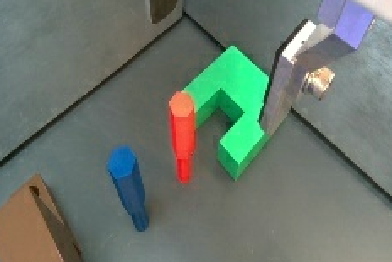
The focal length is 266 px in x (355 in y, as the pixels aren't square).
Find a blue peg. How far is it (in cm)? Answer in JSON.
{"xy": [129, 188], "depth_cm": 21.1}
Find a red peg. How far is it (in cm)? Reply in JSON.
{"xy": [184, 138], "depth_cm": 24.3}
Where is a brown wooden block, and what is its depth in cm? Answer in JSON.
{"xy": [43, 256], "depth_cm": 17.1}
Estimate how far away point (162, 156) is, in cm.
32.0
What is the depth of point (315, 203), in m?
0.29
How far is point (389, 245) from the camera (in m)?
0.27
